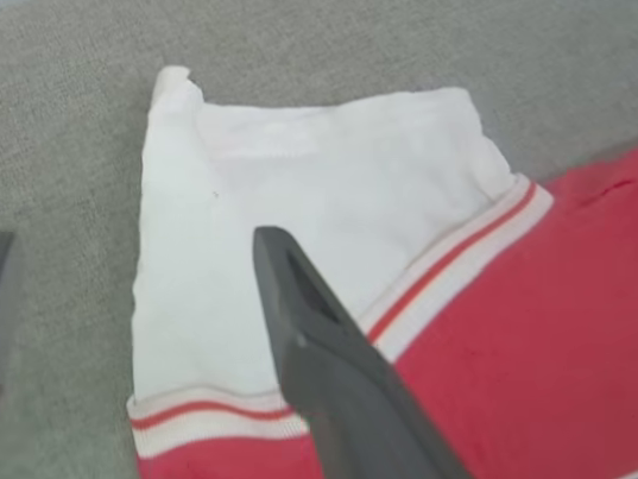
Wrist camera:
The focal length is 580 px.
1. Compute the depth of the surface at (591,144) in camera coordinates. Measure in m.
0.264 m
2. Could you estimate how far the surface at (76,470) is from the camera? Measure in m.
0.196 m
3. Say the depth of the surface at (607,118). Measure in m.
0.269 m
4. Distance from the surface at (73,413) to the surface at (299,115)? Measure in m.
0.141 m
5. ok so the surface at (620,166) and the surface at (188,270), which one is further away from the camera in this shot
the surface at (620,166)
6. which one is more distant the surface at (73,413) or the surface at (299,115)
the surface at (299,115)
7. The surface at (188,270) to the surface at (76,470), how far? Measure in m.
0.077 m
